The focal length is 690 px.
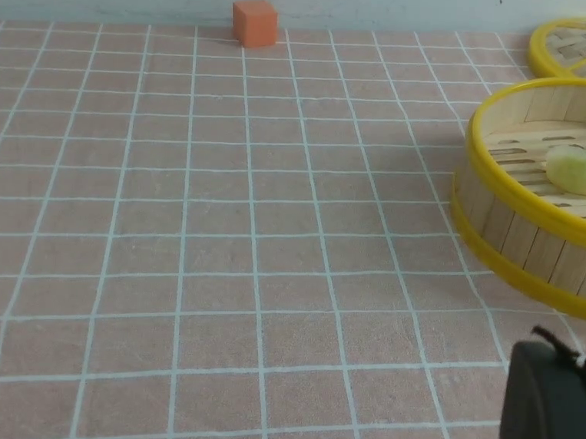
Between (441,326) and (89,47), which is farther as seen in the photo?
(89,47)

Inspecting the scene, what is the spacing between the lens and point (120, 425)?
0.354m

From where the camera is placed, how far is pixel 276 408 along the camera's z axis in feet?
1.211

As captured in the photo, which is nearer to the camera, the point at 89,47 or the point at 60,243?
the point at 60,243

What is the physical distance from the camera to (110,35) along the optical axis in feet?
2.279

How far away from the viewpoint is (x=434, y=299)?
1.449 ft

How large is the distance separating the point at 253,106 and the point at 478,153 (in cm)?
22.5

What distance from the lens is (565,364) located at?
0.104 meters

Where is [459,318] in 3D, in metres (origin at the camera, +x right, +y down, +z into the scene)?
(0.104, 0.062, 0.431)

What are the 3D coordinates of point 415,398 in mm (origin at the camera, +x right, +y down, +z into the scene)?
(68, 99, 382)

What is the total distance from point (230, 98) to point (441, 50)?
10.15 inches

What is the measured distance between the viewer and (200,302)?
1.388ft

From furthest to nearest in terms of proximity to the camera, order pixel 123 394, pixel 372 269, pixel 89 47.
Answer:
pixel 89 47 → pixel 372 269 → pixel 123 394

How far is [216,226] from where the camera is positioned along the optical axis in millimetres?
480

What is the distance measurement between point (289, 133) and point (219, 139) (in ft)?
0.197

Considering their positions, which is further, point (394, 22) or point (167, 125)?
point (394, 22)

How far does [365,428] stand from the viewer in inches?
14.36

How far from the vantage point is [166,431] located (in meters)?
0.353

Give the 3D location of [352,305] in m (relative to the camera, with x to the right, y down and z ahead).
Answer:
(0.038, 0.054, 0.433)

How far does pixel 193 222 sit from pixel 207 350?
0.373ft

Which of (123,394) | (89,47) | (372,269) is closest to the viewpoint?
(123,394)

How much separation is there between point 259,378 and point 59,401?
4.11 inches

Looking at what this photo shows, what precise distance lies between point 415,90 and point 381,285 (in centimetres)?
27.6
